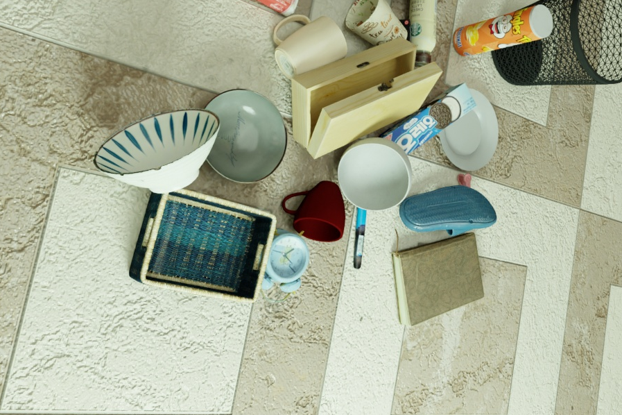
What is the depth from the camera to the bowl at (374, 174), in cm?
114.4
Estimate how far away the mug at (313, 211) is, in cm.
109.5
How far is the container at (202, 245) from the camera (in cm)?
97.1
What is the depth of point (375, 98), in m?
1.05
